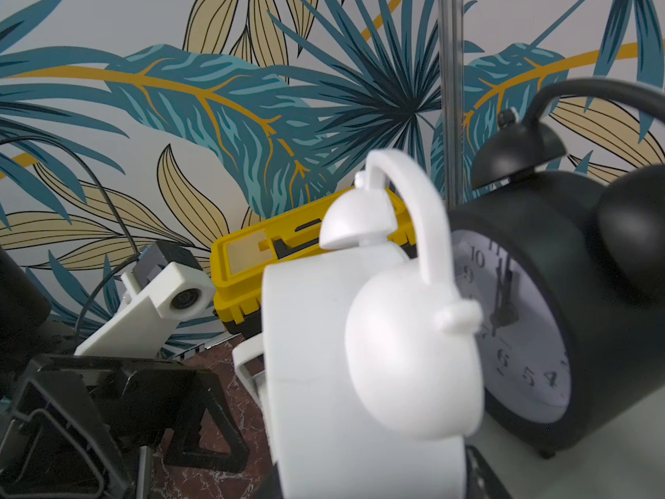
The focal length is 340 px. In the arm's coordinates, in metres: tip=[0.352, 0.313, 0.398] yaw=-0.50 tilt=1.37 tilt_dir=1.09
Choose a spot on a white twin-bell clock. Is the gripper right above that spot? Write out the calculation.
White twin-bell clock: pixel (361, 415)
Where the gripper would land: (379, 463)
Error right in the picture: about 0.000 m
Error up in the picture: about -0.004 m
Picture right, in the arm's axes = (cos(yaw), sin(yaw)) = (cos(-0.50), sin(-0.50)) = (0.878, -0.479)
Picture up, in the arm's axes = (-sin(yaw), cos(yaw)) = (0.479, 0.878)
Move = error right * picture right + error up * picture up = 0.000 * (0.878, -0.479) + (-0.004) * (0.479, 0.878) = (-0.002, -0.004) m
New position = tip + move = (0.352, 0.313) + (-0.002, -0.004) = (0.350, 0.309) m
Distance to move = sqrt((-0.002)^2 + (-0.004)^2) = 0.004 m
Lined up (within 0.02 m)? 0.004 < 0.02, so yes
